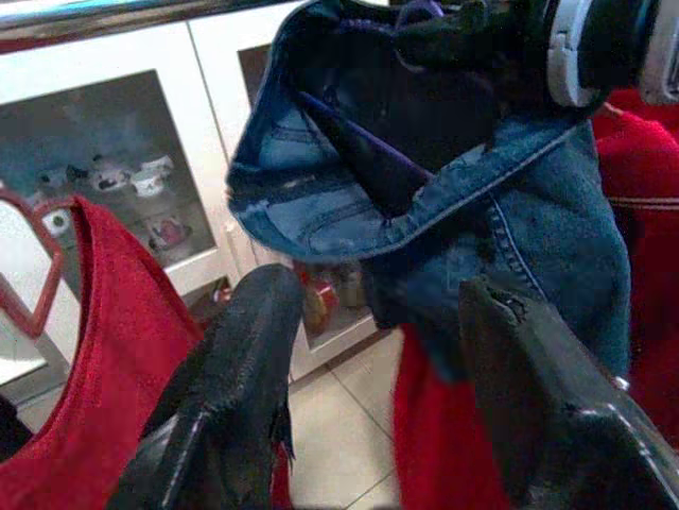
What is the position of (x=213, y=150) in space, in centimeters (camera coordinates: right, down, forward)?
(-21.8, -17.5, 72.7)

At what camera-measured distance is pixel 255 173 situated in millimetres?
381

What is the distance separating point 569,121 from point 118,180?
743 mm

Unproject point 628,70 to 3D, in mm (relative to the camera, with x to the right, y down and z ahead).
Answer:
(123, -78, 183)

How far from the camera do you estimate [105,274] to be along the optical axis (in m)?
0.318

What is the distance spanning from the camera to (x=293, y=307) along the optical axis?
0.092m

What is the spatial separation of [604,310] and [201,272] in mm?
697

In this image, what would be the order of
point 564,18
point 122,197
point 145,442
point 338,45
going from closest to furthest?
1. point 145,442
2. point 564,18
3. point 338,45
4. point 122,197

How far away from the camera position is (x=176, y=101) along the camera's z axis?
662mm

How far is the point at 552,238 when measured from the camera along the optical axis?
10.12 inches

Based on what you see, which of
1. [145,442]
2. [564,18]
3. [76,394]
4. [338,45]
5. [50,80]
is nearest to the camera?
[145,442]

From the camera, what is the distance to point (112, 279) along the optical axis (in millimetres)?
325

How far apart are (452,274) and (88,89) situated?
0.573 m

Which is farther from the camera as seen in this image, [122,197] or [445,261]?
[122,197]

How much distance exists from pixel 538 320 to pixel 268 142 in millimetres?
352

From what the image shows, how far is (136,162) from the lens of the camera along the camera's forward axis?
736mm

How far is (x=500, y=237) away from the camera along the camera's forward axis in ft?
0.910

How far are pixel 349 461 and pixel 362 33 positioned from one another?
2.818ft

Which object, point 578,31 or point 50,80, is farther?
point 50,80

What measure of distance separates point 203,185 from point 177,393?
0.731m

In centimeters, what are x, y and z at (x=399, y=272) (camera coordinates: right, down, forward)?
(4.5, 1.5, 34.4)

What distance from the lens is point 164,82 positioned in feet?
2.105

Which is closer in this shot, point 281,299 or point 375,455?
point 281,299
